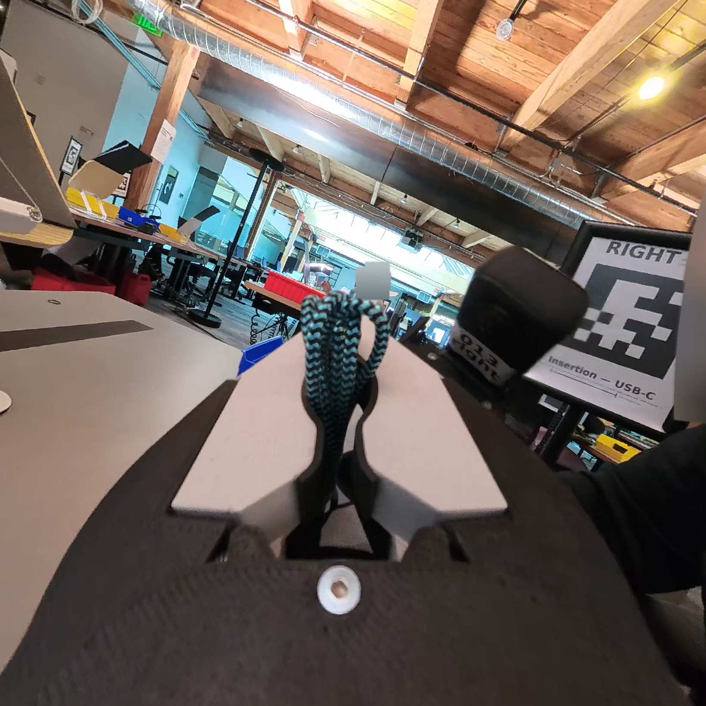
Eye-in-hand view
depth of the surface at (122, 368) = 48.3 centimetres
less depth (the surface at (384, 26) vs the surface at (158, 399)) = the surface at (158, 399)
Euclidean the surface at (641, 26)–the surface at (62, 547) = 339.0 centimetres
the surface at (6, 505) depth estimate = 22.7 centimetres
the surface at (62, 547) distance to camera = 21.9 centimetres
the surface at (641, 26) vs the surface at (515, 220) closest = the surface at (641, 26)
